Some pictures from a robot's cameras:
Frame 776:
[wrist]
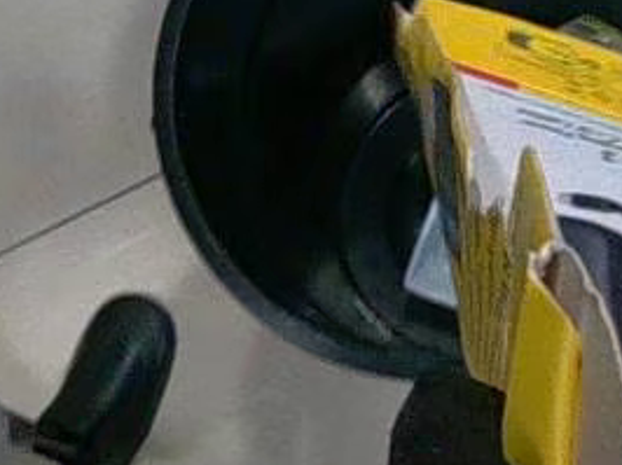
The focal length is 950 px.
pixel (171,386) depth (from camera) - 65 cm
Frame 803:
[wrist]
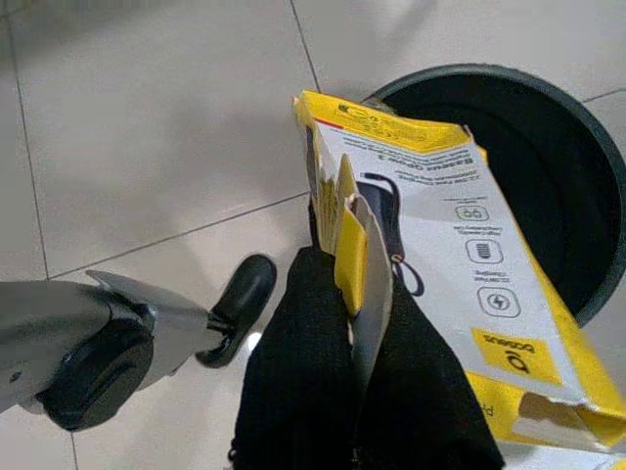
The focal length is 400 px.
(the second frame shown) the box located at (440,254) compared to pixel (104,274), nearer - the box located at (440,254)
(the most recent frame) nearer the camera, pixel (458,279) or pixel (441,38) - pixel (458,279)
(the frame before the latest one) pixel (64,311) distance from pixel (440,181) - 55 cm
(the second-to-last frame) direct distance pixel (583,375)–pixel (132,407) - 60 cm
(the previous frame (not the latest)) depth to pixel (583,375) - 7 cm
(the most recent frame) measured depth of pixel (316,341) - 6 cm
